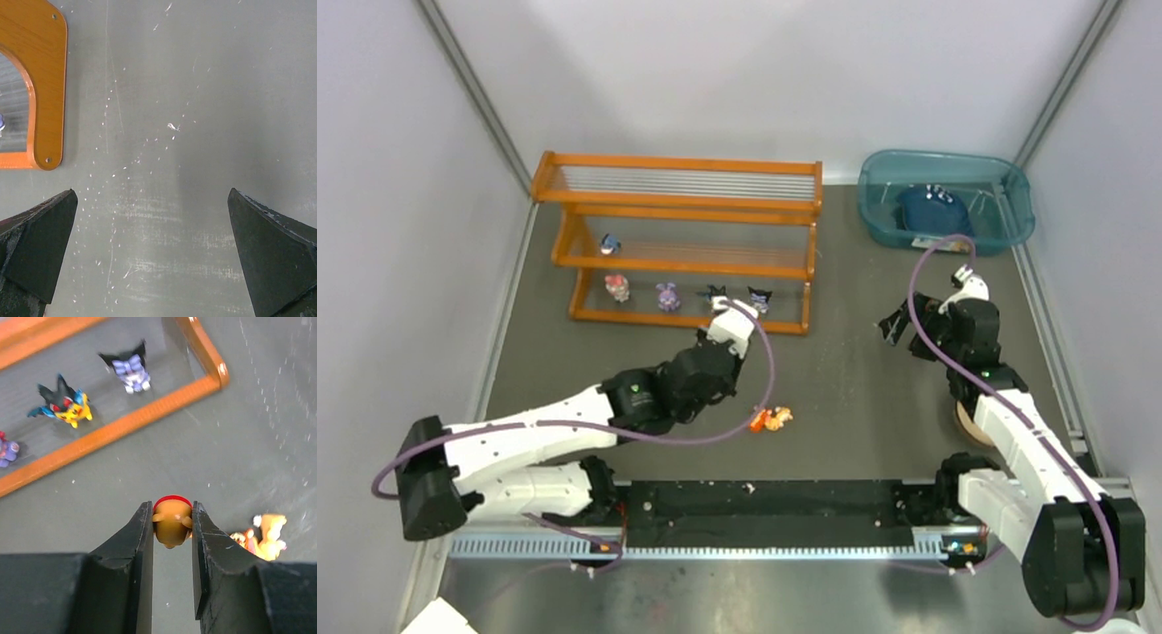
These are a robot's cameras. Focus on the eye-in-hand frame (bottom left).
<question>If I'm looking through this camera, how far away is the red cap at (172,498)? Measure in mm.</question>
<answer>Approximately 138 mm.</answer>
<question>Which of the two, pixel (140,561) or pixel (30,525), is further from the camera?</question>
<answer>My answer is pixel (30,525).</answer>
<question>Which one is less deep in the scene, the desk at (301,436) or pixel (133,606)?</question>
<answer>Looks like pixel (133,606).</answer>
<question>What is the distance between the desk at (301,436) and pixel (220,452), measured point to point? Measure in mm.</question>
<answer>99 mm or so.</answer>
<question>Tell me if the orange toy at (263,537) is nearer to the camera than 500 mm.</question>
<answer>yes</answer>
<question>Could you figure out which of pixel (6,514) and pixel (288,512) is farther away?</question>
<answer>Pixel (6,514) is the farther one.</answer>
